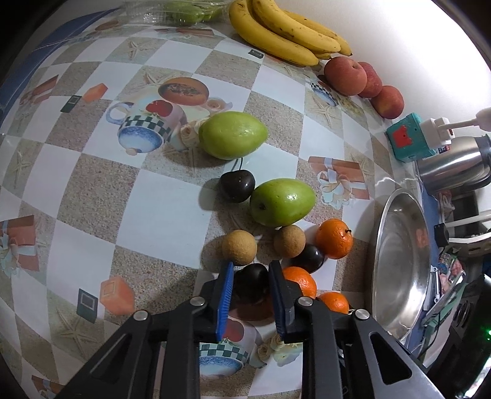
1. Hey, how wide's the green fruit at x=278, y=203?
Probably around 3.5 cm.
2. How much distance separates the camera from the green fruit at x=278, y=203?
The green fruit at x=278, y=203 sits about 12.6 cm away.
